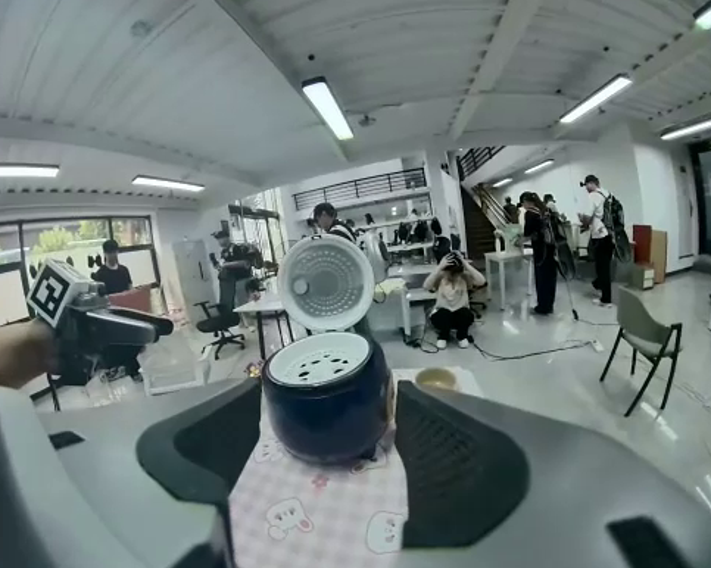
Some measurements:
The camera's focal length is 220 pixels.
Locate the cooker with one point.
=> (327, 399)
